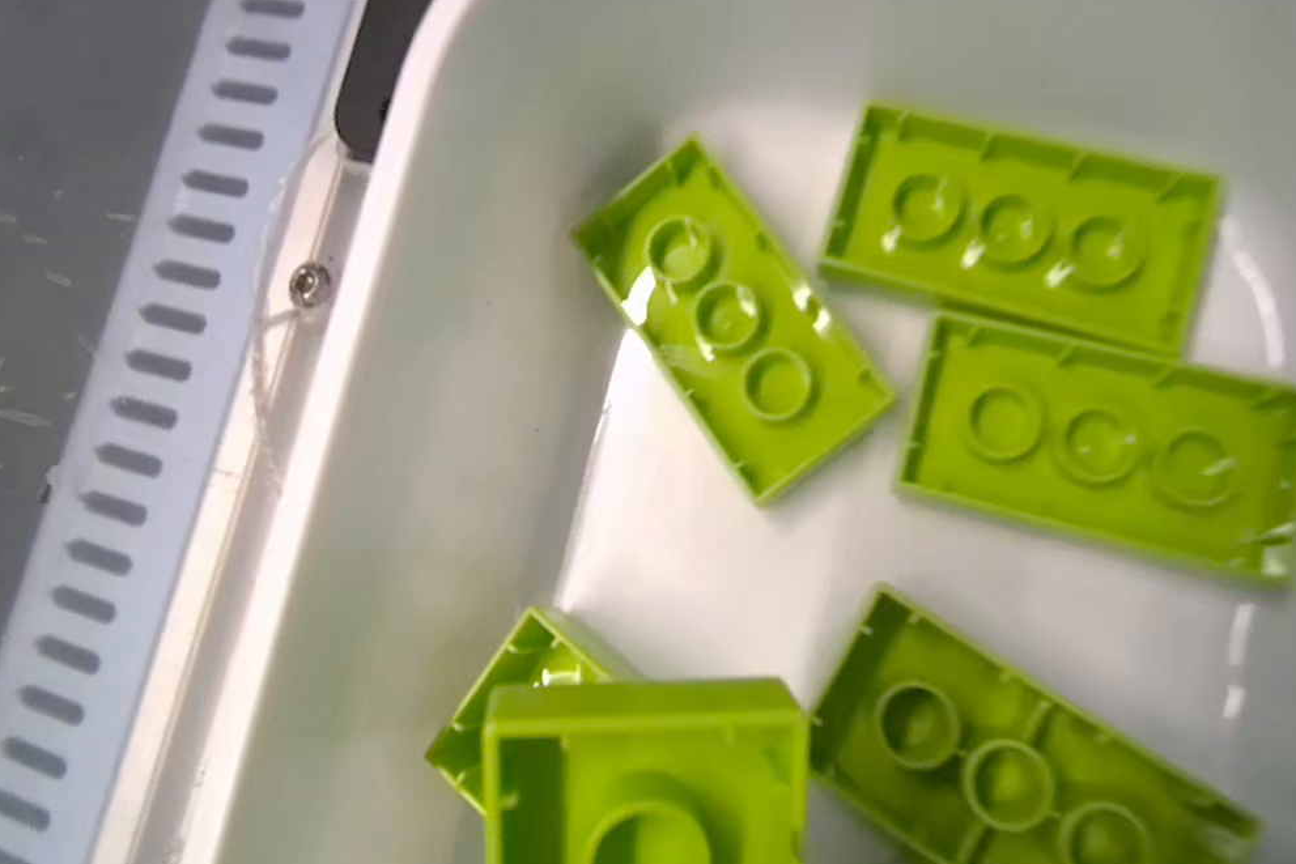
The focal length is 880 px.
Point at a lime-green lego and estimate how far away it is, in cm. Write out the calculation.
Position in the image: (774, 378)
Edge pixels: (632, 185), (831, 454)
Apparent span = √((831 - 632)² + (454 - 185)²) = 335 px
True span ≈ 6.4 cm
Depth = focal length × true span / apparent span = 880 × 6.4 / 335 = 16.8 cm
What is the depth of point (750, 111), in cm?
18.1
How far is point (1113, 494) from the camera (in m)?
0.15
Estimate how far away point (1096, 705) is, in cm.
15.8
